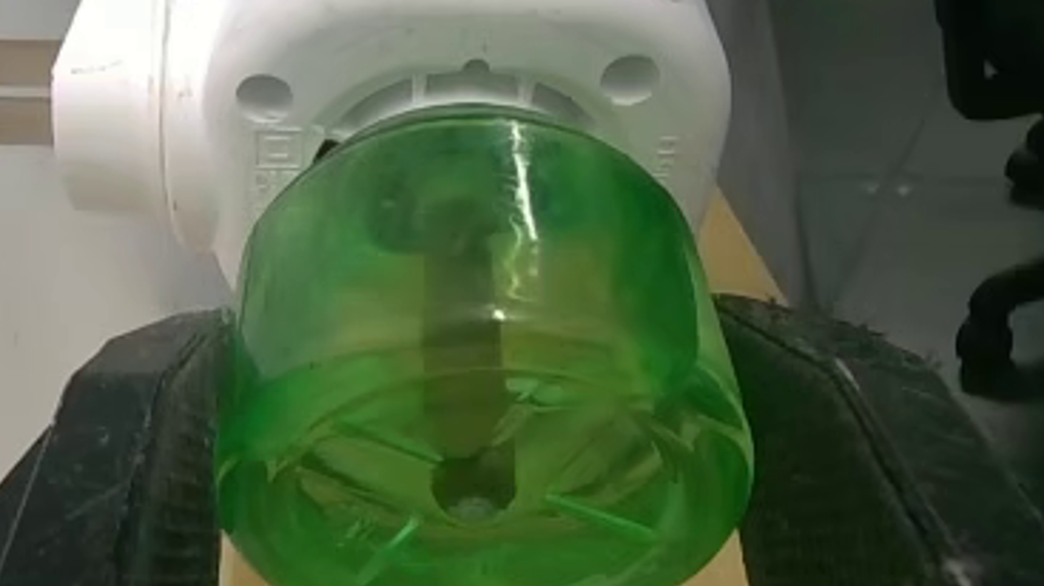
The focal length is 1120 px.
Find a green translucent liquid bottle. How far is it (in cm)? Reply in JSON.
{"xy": [487, 442], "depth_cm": 8.4}
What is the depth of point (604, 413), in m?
0.081
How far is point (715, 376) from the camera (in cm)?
8.2
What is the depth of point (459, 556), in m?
0.091
